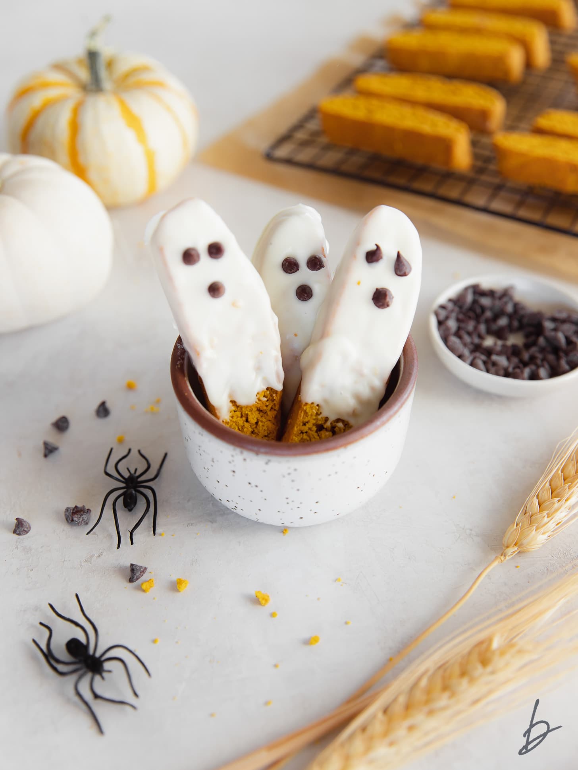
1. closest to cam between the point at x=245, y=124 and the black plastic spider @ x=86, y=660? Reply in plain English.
Looking at the point at x=245, y=124 and the black plastic spider @ x=86, y=660, the camera sits closer to the black plastic spider @ x=86, y=660.
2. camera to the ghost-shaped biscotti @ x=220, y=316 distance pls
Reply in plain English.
The distance from the camera to the ghost-shaped biscotti @ x=220, y=316 is 36.7 centimeters.
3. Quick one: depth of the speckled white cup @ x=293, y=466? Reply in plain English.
From the viewpoint of this photo, the speckled white cup @ x=293, y=466 is 36.3 centimeters away.
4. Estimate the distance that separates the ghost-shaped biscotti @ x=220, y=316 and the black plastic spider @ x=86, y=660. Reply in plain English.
The vector from the ghost-shaped biscotti @ x=220, y=316 to the black plastic spider @ x=86, y=660 has a length of 13.0 centimeters.
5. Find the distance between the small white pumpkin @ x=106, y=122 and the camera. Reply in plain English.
In camera coordinates, the small white pumpkin @ x=106, y=122 has a depth of 56.4 centimeters.
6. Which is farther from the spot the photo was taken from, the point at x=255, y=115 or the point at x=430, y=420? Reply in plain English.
Of the point at x=255, y=115 and the point at x=430, y=420, the one with the larger depth is the point at x=255, y=115.
